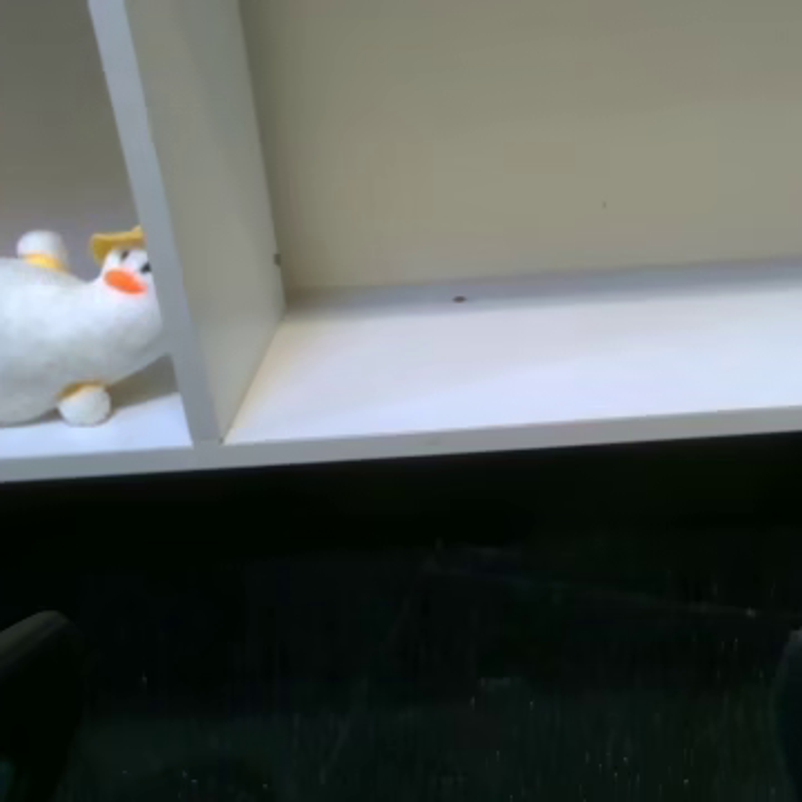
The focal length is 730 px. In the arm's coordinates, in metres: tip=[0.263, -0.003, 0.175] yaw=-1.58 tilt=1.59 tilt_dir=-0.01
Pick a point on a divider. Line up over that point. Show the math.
Divider: pixel (177, 223)
Spot straight below the gripper: below the image
Gap right in the image ≈ -0.100 m
Gap up in the image ≈ 0.207 m
Image right, in the arm's axes = (cos(yaw), sin(yaw)) = (cos(-1.58), sin(-1.58)) = (-0.009, -1.000)
Image up, in the arm's axes = (-sin(yaw), cos(yaw)) = (1.000, -0.009)
Move = gap right × image right + gap up × image up = -0.100 × (-0.009, -1.000) + 0.207 × (1.000, -0.009) = (0.208, 0.098) m
New position = tip + move = (0.263, -0.003) + (0.208, 0.098) = (0.471, 0.095) m
Length of the move = √(0.208² + 0.098²) = 0.230 m
Lined up already (within 0.02 m)? 0.230 ≥ 0.02, so no
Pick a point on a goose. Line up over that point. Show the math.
Goose: pixel (32, 346)
Spot straight below the gripper: below the image
Gap right in the image ≈ -0.186 m
Gap up in the image ≈ 0.223 m
Image right, in the arm's axes = (cos(yaw), sin(yaw)) = (cos(-1.58), sin(-1.58)) = (-0.009, -1.000)
Image up, in the arm's axes = (-sin(yaw), cos(yaw)) = (1.000, -0.009)
Move = gap right × image right + gap up × image up = -0.186 × (-0.009, -1.000) + 0.223 × (1.000, -0.009) = (0.225, 0.184) m
New position = tip + move = (0.263, -0.003) + (0.225, 0.184) = (0.488, 0.181) m
Length of the move = √(0.225² + 0.184²) = 0.291 m
Lined up already (within 0.02 m)? 0.291 ≥ 0.02, so no
